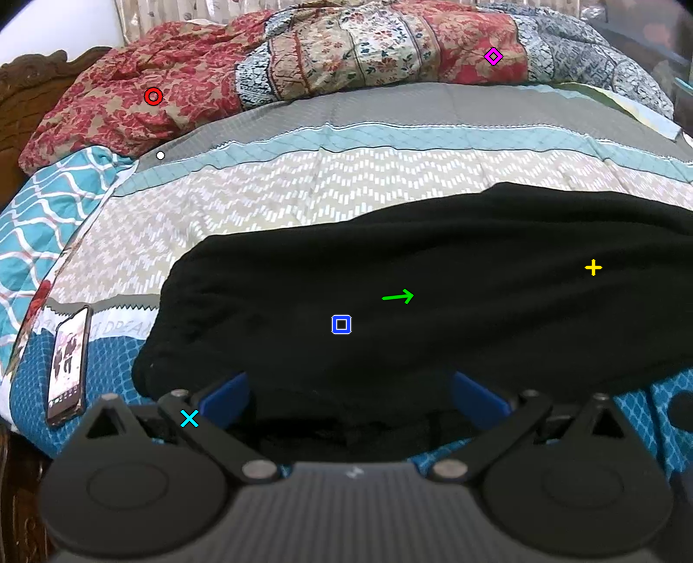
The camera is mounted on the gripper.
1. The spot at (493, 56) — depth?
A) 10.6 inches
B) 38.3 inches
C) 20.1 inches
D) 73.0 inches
C
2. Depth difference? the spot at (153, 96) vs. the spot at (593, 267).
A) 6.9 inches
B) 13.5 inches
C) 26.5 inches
B
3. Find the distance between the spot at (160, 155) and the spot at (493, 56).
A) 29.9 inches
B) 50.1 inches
A
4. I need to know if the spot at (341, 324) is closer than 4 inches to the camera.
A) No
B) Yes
A
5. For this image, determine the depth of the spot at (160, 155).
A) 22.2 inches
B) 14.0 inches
A
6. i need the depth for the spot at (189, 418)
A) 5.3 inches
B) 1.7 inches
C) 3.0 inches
C
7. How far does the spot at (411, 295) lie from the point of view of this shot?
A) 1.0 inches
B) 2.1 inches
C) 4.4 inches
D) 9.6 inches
D
